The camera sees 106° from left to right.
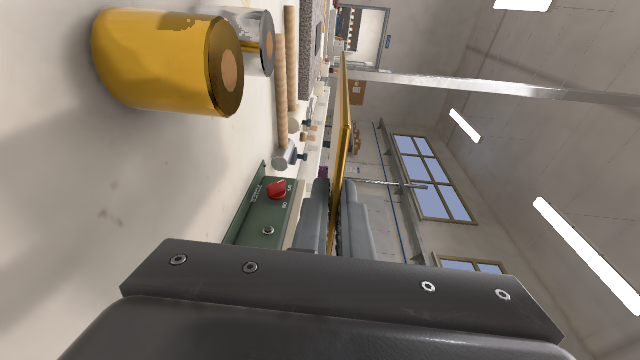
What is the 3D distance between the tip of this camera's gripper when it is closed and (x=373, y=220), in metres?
3.679

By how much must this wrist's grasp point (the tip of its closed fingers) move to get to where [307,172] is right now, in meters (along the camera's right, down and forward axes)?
(-0.066, -0.042, 0.932)

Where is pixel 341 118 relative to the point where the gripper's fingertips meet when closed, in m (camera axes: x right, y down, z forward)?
(0.001, -0.035, -0.055)

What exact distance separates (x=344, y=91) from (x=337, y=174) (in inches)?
2.07

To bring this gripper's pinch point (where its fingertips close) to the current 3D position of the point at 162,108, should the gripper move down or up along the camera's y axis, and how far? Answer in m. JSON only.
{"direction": "up", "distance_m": 0.050}

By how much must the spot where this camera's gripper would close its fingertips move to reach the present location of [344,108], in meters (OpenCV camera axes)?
(0.003, -0.042, -0.047)

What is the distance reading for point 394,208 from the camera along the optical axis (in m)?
4.431

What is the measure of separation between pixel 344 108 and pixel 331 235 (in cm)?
7.3

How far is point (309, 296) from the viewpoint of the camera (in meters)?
0.062

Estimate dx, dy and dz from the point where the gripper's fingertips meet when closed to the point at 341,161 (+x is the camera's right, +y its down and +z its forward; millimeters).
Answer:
(1, -16, -51)

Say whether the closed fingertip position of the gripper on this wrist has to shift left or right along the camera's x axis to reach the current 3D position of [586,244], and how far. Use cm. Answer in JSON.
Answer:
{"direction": "right", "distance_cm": 229.1}

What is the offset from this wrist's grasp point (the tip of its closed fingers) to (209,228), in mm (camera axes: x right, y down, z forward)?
(-135, 47, 111)

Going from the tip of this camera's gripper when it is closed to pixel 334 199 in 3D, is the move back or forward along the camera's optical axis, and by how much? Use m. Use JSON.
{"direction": "back", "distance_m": 0.037}

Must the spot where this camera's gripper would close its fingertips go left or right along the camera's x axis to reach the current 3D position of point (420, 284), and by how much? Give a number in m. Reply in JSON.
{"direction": "right", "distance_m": 0.020}

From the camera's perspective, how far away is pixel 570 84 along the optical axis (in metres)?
3.284

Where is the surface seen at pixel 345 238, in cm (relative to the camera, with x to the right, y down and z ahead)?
(1.1, 2.5, 10.4)

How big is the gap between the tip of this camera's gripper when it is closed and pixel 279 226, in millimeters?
222

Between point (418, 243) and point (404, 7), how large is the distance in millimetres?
5480

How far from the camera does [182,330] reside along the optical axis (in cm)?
5.1

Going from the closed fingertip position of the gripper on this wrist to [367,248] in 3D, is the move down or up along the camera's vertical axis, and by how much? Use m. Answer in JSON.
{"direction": "down", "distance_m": 0.020}
